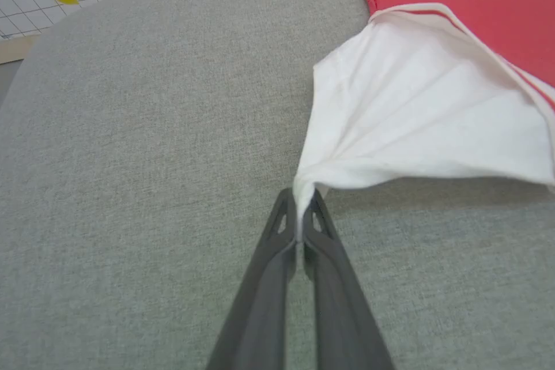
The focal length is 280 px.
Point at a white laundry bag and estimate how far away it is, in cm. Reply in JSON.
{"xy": [423, 113], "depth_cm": 13.3}
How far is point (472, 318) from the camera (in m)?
0.115
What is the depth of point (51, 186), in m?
0.169
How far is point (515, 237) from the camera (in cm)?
12.5
